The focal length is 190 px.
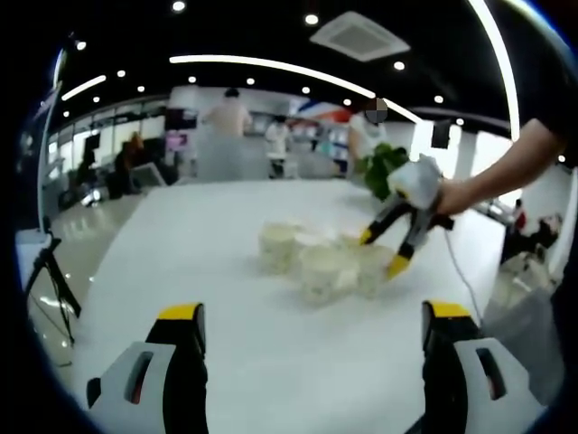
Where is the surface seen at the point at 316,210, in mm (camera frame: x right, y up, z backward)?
(28, 47, -745)

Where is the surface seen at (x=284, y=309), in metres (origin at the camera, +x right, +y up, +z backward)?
(-0.039, -0.141, -0.288)

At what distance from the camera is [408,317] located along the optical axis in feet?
0.930

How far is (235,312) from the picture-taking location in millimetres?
264

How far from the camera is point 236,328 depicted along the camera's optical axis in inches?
9.30

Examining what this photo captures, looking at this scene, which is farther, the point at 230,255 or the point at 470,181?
the point at 230,255

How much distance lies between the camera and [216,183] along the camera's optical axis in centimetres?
97.1

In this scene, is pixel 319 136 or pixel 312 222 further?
pixel 319 136

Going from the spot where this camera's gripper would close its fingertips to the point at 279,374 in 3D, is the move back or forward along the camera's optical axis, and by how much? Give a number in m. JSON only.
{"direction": "forward", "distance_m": 0.057}

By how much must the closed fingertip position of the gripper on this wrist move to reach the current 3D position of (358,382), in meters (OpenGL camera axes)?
(0.065, -0.153, -0.051)

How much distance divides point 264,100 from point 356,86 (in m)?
2.421

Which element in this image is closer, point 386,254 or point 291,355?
point 291,355

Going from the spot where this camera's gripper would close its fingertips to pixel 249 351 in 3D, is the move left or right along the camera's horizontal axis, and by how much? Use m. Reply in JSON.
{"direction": "left", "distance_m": 0.077}

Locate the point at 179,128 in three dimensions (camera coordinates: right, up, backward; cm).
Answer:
(-192.2, 137.9, -211.2)

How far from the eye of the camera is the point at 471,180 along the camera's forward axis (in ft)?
0.768

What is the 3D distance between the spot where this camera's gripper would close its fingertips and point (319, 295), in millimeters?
190

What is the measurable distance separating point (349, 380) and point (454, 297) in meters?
0.324

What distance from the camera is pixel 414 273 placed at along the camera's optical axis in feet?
1.360

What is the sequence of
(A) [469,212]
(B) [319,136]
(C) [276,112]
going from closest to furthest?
(A) [469,212]
(C) [276,112]
(B) [319,136]

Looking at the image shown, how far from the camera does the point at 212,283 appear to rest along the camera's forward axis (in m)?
0.311

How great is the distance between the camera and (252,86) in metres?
3.959

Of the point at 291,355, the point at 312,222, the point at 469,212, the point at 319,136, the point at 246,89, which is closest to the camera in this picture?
the point at 291,355

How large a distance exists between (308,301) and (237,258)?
0.186 m

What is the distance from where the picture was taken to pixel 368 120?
138.7 centimetres

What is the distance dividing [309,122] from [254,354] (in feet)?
18.569

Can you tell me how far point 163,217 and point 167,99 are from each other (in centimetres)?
506.9

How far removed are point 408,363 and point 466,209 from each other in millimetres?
263
